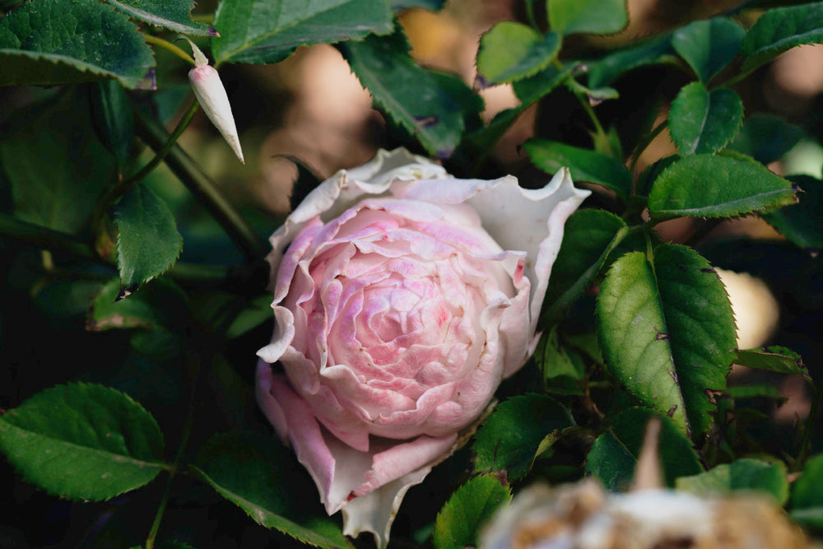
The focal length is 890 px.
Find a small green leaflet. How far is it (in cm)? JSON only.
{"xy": [667, 332], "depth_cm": 20.1}
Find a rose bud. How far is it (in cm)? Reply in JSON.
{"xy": [214, 99], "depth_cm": 19.7}
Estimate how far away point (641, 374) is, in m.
0.195
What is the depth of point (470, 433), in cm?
21.5
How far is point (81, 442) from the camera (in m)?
0.226
